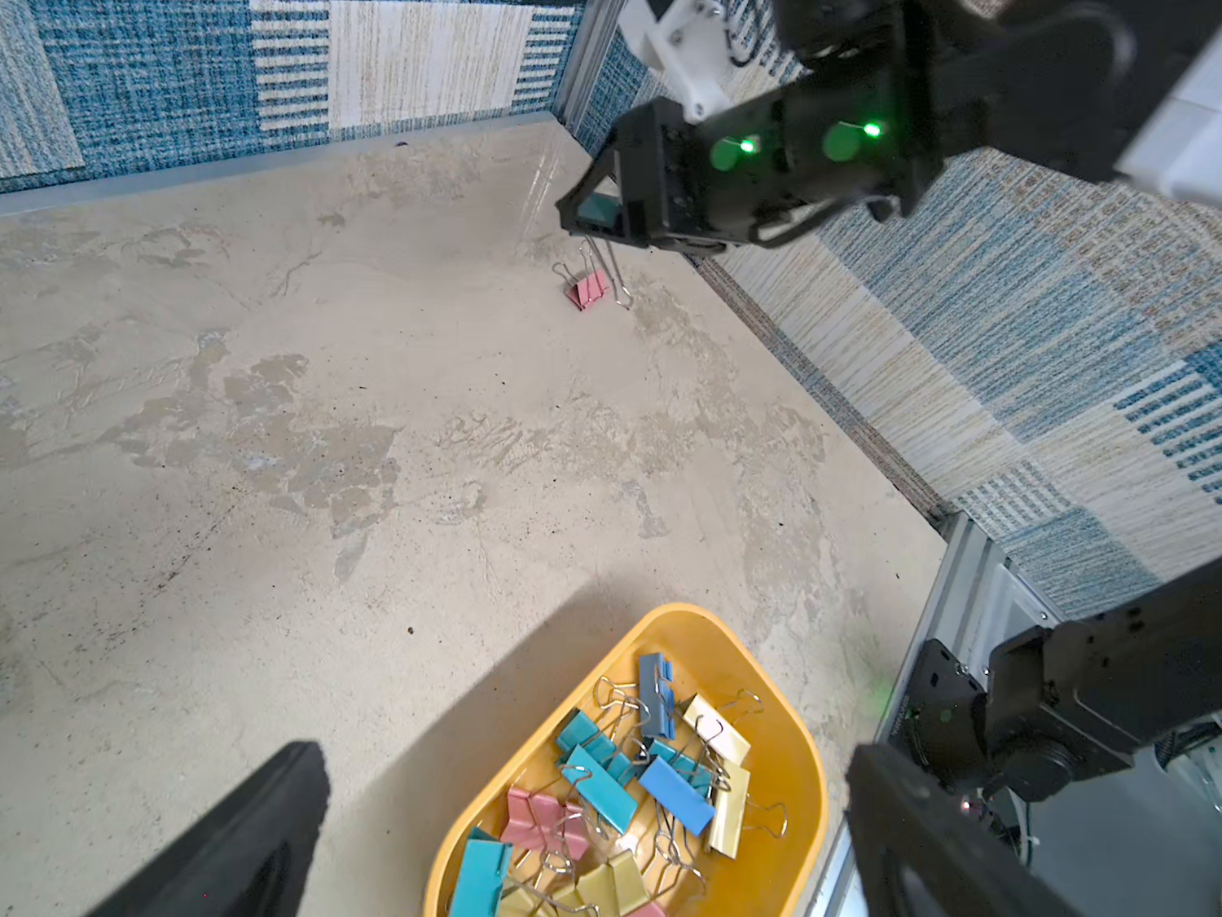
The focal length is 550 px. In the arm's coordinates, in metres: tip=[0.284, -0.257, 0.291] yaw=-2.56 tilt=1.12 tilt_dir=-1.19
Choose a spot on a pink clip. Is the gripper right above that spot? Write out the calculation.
Pink clip: pixel (544, 825)
Spot straight below the gripper: (402, 839)
Error right in the image ~ 0.077 m
Error up in the image ~ 0.007 m
Image right, in the arm's axes = (cos(yaw), sin(yaw)) = (cos(-2.56), sin(-2.56)) = (-0.836, -0.549)
Image up, in the arm's axes = (-sin(yaw), cos(yaw)) = (0.549, -0.836)
Move = error right * image right + error up * image up = 0.077 * (-0.836, -0.549) + 0.007 * (0.549, -0.836) = (-0.061, -0.048) m
Goal = tip + move = (0.284, -0.257) + (-0.061, -0.048) = (0.223, -0.305) m
Distance to move = sqrt((-0.061)**2 + (-0.048)**2) = 0.078 m
Lined up (within 0.02 m)? 0.078 >= 0.02, so no
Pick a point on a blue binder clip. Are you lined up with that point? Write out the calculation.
Blue binder clip: pixel (657, 703)
Spot straight below the gripper: (402, 839)
Error right in the image ~ 0.155 m
Error up in the image ~ 0.076 m
Image right, in the arm's axes = (cos(yaw), sin(yaw)) = (cos(-2.56), sin(-2.56)) = (-0.836, -0.549)
Image up, in the arm's axes = (-sin(yaw), cos(yaw)) = (0.549, -0.836)
Move = error right * image right + error up * image up = 0.155 * (-0.836, -0.549) + 0.076 * (0.549, -0.836) = (-0.088, -0.149) m
Goal = tip + move = (0.284, -0.257) + (-0.088, -0.149) = (0.196, -0.406) m
Distance to move = sqrt((-0.088)**2 + (-0.149)**2) = 0.173 m
Lined up (within 0.02 m)? 0.173 >= 0.02, so no
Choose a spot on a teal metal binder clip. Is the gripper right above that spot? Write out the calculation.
Teal metal binder clip: pixel (582, 770)
Spot straight below the gripper: (402, 839)
Error right in the image ~ 0.097 m
Error up in the image ~ 0.033 m
Image right, in the arm's axes = (cos(yaw), sin(yaw)) = (cos(-2.56), sin(-2.56)) = (-0.836, -0.549)
Image up, in the arm's axes = (-sin(yaw), cos(yaw)) = (0.549, -0.836)
Move = error right * image right + error up * image up = 0.097 * (-0.836, -0.549) + 0.033 * (0.549, -0.836) = (-0.063, -0.081) m
Goal = tip + move = (0.284, -0.257) + (-0.063, -0.081) = (0.221, -0.338) m
Distance to move = sqrt((-0.063)**2 + (-0.081)**2) = 0.103 m
Lined up (within 0.02 m)? 0.103 >= 0.02, so no
